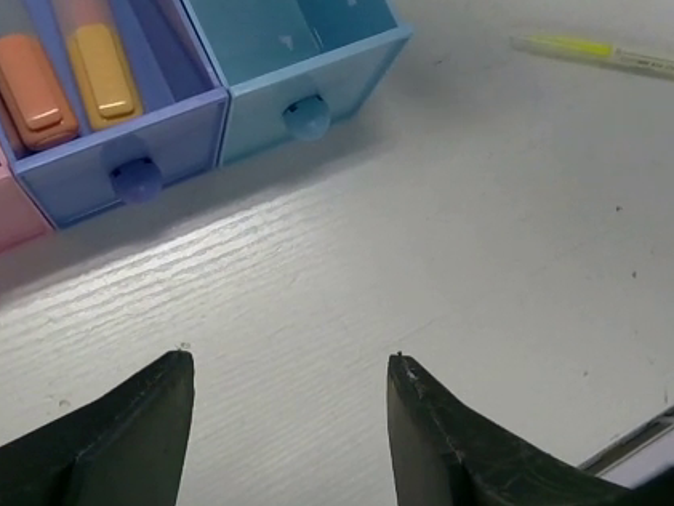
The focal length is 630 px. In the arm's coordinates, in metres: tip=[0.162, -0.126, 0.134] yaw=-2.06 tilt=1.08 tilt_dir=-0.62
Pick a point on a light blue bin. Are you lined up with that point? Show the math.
Light blue bin: pixel (292, 12)
Where the gripper would land if lowered straight down: (229, 388)
Error right in the picture ≈ 0.023 m
Error up in the picture ≈ 0.178 m
Picture right, in the arm's axes = (cos(yaw), sin(yaw)) = (cos(-2.06), sin(-2.06)) = (-0.470, -0.883)
Picture up, in the arm's axes = (-sin(yaw), cos(yaw)) = (0.883, -0.470)
Move = error right × picture right + error up × picture up = 0.023 × (-0.470, -0.883) + 0.178 × (0.883, -0.470) = (0.146, -0.104) m
Target = tip + move = (0.162, -0.126) + (0.146, -0.104) = (0.308, -0.230) m
Distance to move = √(0.146² + (-0.104)²) = 0.179 m
Lined up (within 0.02 m)? 0.179 ≥ 0.02, so no
